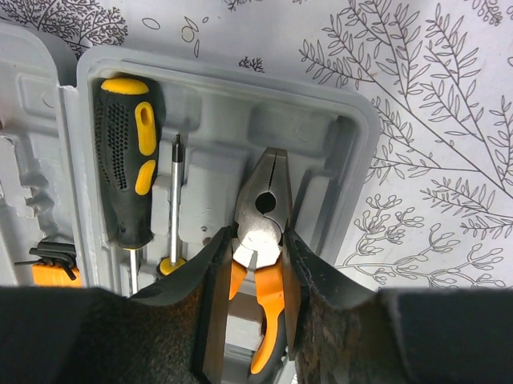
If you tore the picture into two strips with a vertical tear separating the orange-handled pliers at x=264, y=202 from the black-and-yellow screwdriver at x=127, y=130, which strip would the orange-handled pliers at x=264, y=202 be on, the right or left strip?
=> right
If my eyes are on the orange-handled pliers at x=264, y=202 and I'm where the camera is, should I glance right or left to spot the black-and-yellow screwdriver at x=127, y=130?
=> left
